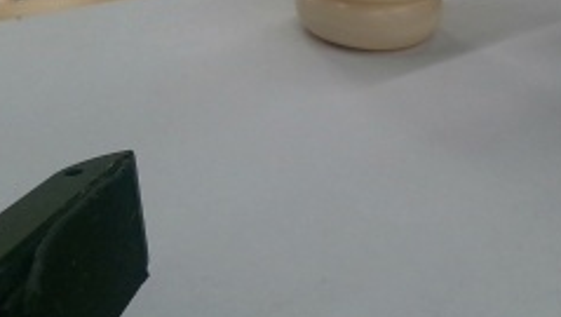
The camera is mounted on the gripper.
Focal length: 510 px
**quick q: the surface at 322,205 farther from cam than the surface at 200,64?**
no

